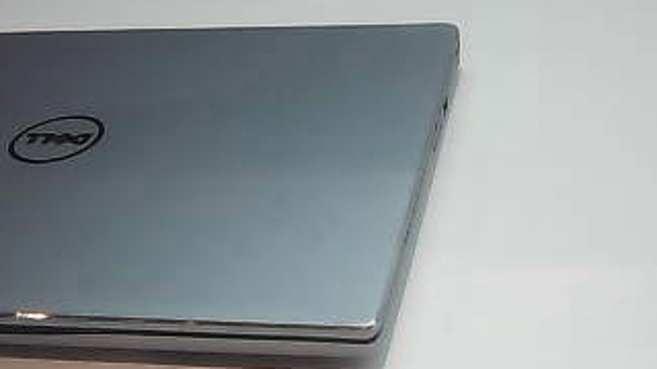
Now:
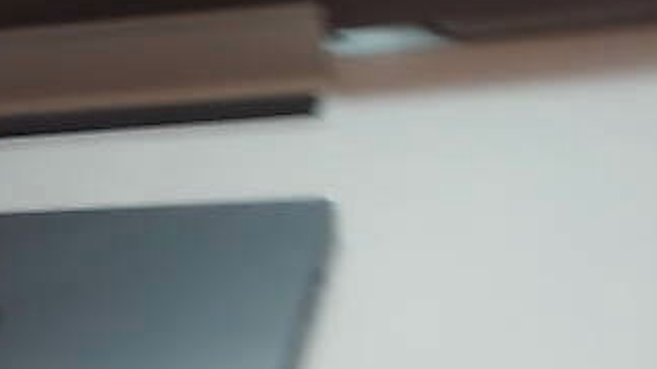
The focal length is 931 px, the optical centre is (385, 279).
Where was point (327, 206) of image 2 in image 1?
[454, 30]
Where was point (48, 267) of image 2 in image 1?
[156, 84]
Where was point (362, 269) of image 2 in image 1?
[489, 99]
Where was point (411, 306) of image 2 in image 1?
[546, 138]
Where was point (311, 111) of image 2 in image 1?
out of view
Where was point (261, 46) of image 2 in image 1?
out of view
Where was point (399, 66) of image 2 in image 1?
out of view
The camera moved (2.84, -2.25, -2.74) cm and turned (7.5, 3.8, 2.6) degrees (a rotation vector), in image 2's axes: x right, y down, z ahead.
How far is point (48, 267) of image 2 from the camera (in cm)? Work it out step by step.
Same point in image 1: (156, 84)
Lens distortion: small
Corrected for the turn = (156, 84) rotated by (-7.5, -3.8, -2.6) degrees = (88, 218)
Parallax in y = 218 - 267 = -49 px
Pixels from centre = 218 - 279 = -61 px
Depth = (focal length · move down - pixels from centre · move ahead) / parallax = (931 · (-2.25) - (-61) · (-2.74)) / (-49) = (-2094.75 - 167.14) / (-49) = -2261.89 / (-49) = 46.2 cm
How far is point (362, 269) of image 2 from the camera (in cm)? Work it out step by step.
Same point in image 1: (489, 99)
Lens distortion: small
Corrected for the turn = (489, 99) rotated by (-7.5, -3.8, -2.6) degrees = (420, 221)
Parallax in x = 420 - 362 = 58 px
Pixels from centre = 420 - 385 = 35 px
Depth = (focal length · move right - pixels from centre · move ahead) / parallax = (931 · 2.84 - 35 · (-2.74)) / 58 = (2644.04 - (-95.9)) / 58 = 2739.94 / 58 = 47.2 cm
